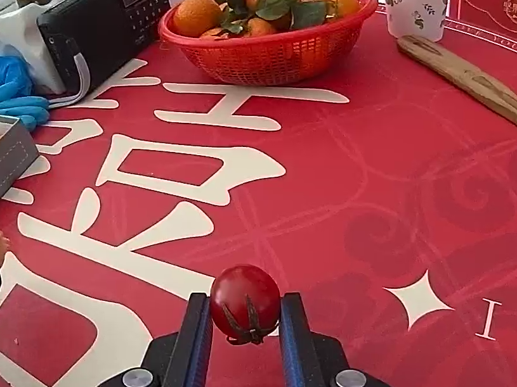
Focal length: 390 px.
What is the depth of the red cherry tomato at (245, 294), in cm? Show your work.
Physical size ≈ 2.5 cm
Edge pixels: (245, 264), (245, 344)
Size in the image = 344 − 264 = 80 px
Distance = focal length × physical size / size in the image = 390 × 2.5 / 80 = 12.2 cm
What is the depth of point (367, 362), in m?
0.13
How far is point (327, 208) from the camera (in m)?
0.19
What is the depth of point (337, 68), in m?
0.28
